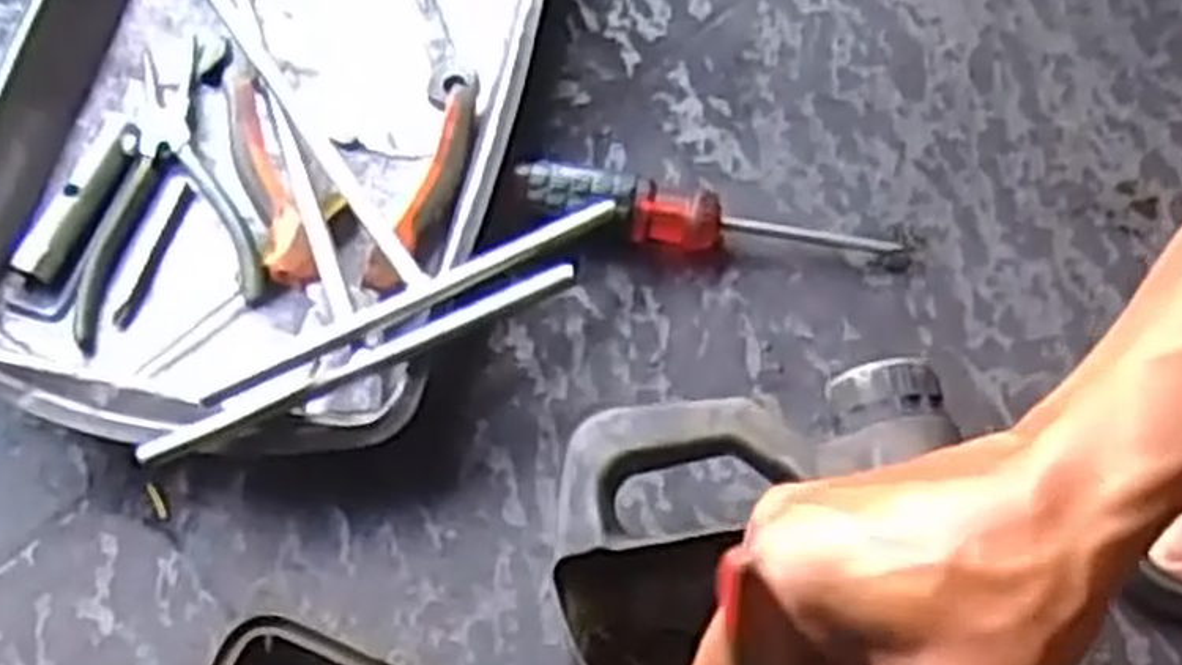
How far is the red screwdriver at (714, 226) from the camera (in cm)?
58.3
